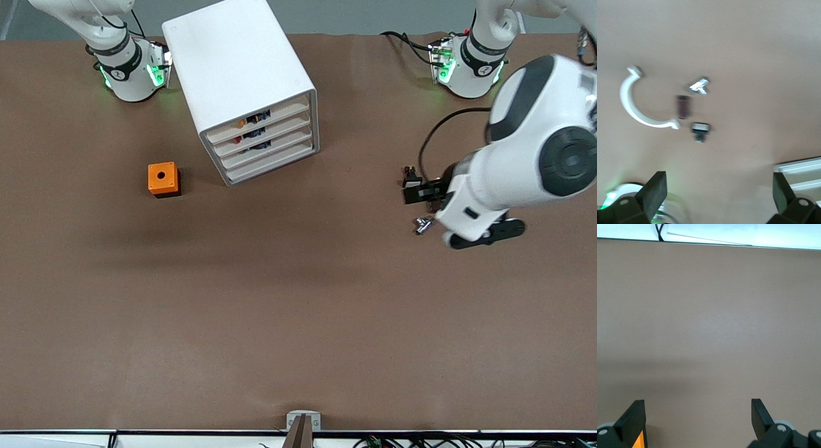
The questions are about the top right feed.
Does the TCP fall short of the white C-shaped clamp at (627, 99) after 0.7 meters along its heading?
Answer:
nope
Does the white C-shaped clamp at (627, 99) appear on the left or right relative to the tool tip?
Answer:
left
